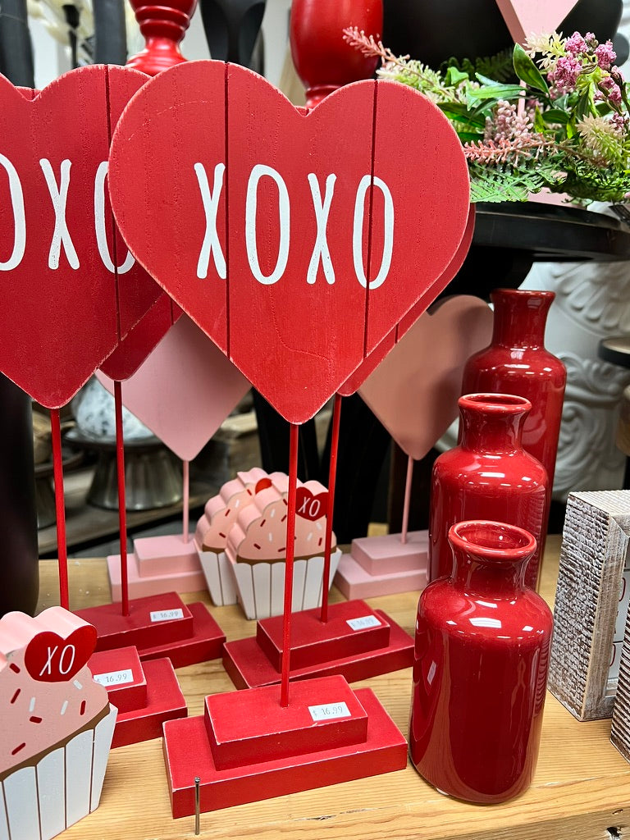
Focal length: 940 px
In the real world, how wide is the small red bottle @ (522, 375)?
(A) 0.038 metres
(B) 0.240 metres
(C) 0.130 metres
(D) 0.070 metres
Answer:
D
Teleop here, how wide is the wooden heart on stand @ (289, 218) so I can set the jaws?
(A) 0.176 metres
(B) 0.119 metres
(C) 0.262 metres
Answer:
A
How much length does the white cupcake liner @ (272, 585) have?
(A) 0.036 metres
(B) 0.020 metres
(C) 0.126 metres
(D) 0.068 metres
Answer:
D
What's the range from the camera to the wooden heart on stand @ (289, 218)?
(A) 0.973 metres
(B) 0.220 metres
(C) 0.463 metres
Answer:
C
Out of the red wooden base @ (276, 770) and the pink riser block @ (375, 583), which one is the farther away?
(A) the red wooden base
(B) the pink riser block
Answer:
B
